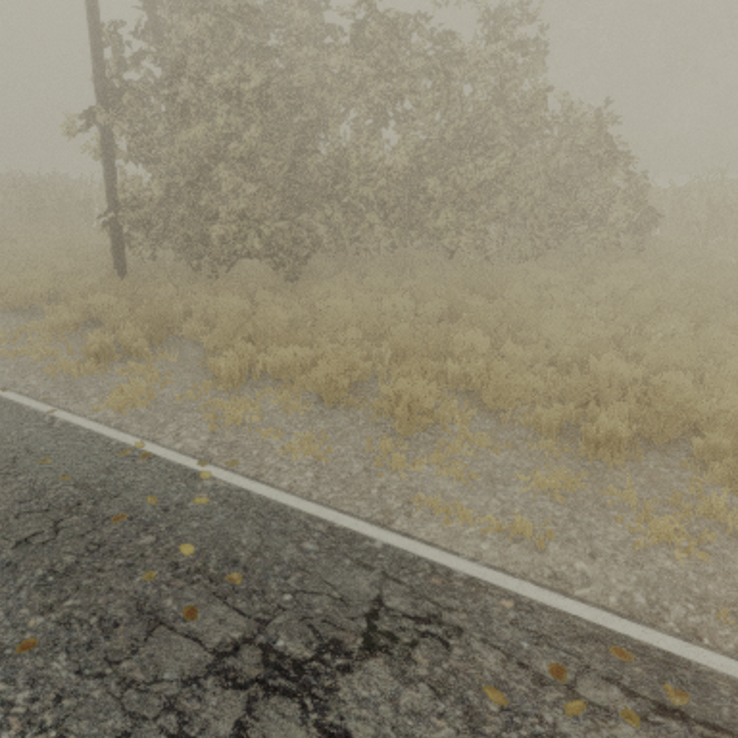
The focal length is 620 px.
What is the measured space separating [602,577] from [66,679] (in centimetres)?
404

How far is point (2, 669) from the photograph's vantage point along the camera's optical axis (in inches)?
145

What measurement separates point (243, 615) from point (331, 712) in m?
0.98

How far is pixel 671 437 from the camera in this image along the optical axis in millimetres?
7164

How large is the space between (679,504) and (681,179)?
28.7 metres

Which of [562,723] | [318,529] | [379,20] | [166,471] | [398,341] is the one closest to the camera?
[562,723]

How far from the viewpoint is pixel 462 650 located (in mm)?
4177

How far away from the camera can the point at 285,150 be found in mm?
12603

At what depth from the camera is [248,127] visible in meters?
11.1

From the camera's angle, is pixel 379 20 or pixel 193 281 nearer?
pixel 379 20

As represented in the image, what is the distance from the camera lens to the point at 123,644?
13.0 ft

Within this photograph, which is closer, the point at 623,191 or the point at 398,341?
the point at 398,341

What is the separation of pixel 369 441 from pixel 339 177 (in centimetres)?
733

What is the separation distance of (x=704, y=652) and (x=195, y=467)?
14.6ft

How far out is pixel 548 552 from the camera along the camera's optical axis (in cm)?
544

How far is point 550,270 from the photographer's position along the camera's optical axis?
13319 mm

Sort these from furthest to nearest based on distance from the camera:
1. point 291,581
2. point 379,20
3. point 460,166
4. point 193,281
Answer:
point 193,281, point 460,166, point 379,20, point 291,581

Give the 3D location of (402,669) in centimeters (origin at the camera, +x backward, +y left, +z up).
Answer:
(-399, -19, -192)

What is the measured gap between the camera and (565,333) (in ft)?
32.5

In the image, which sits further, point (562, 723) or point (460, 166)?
point (460, 166)

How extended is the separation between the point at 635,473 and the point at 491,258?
891cm

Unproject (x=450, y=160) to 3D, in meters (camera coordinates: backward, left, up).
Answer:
(-13.12, -1.59, 4.32)

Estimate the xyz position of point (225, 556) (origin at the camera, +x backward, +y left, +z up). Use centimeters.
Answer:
(-490, 119, -153)
